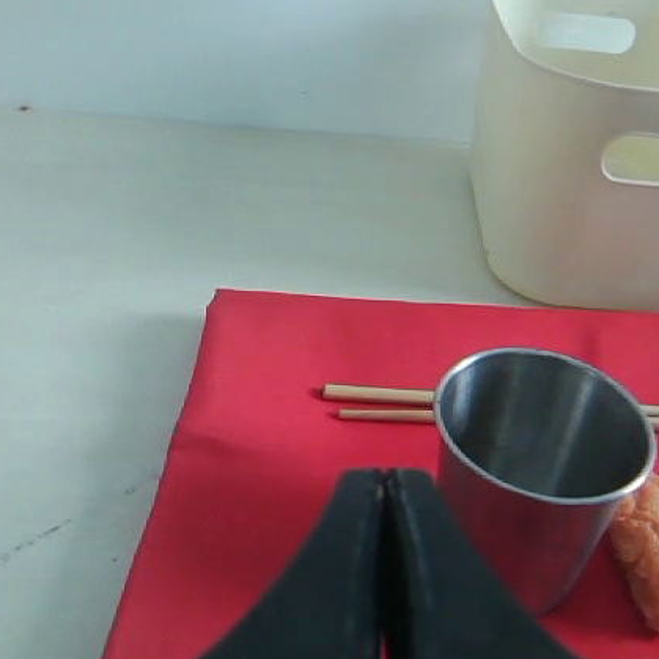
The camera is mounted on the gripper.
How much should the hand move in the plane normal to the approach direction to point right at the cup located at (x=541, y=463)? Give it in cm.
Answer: Move the gripper 6.4cm right and 9.6cm down.
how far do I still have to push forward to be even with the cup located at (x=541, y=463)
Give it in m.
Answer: About 0.177m along the axis.
